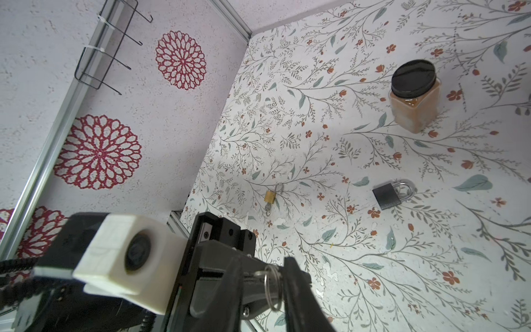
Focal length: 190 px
With image x growing to the right, if the target is the small brass padlock at 270,197 and the gripper is at the black padlock at 387,195, is the error (target x minus gripper x) positive or negative? negative
Measuring how far the small brass padlock at 270,197 is from the black padlock at 387,195, with the tape's end hooked on the black padlock at 387,195, which way does the tape run across the photo: right or left? left
Is it correct to say that the small brass padlock at 270,197 sits nearer to the camera than the black padlock at 387,195? no
